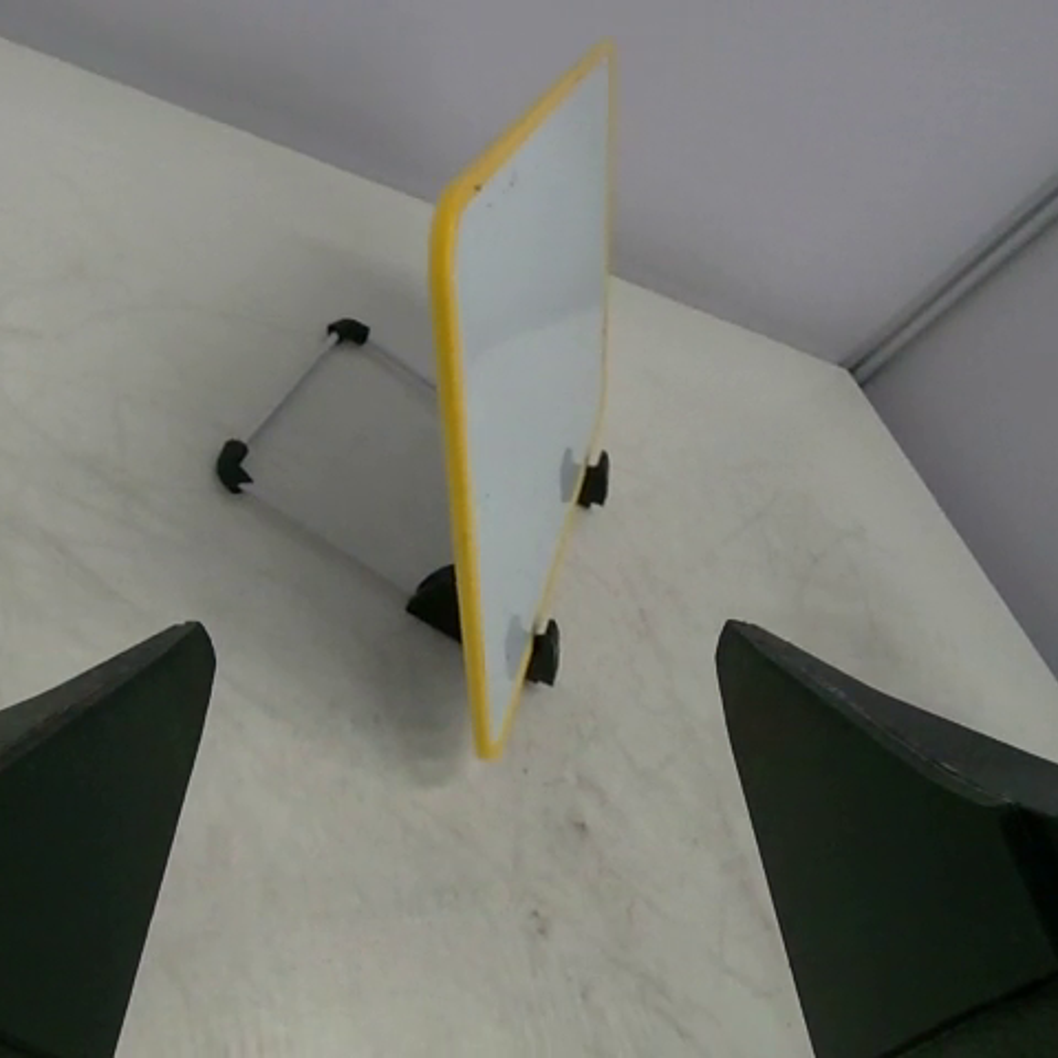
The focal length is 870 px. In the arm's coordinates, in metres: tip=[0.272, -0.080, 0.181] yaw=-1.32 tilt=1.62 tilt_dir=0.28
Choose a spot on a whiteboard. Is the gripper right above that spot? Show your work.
Whiteboard: at (519, 270)
Where the gripper would land: (181, 931)
Gap right in the image ~ 0.028 m
Gap up in the image ~ 0.168 m
Image right, in the arm's axes = (cos(yaw), sin(yaw)) = (cos(-1.32), sin(-1.32)) = (0.248, -0.969)
Image up, in the arm's axes = (-sin(yaw), cos(yaw)) = (0.969, 0.248)
Move = gap right * image right + gap up * image up = 0.028 * (0.248, -0.969) + 0.168 * (0.969, 0.248) = (0.170, 0.015) m
Goal = tip + move = (0.272, -0.080) + (0.170, 0.015) = (0.442, -0.065) m
Length of the move = sqrt(0.170**2 + 0.015**2) = 0.171 m
Lined up (within 0.02 m)? 0.171 >= 0.02, so no
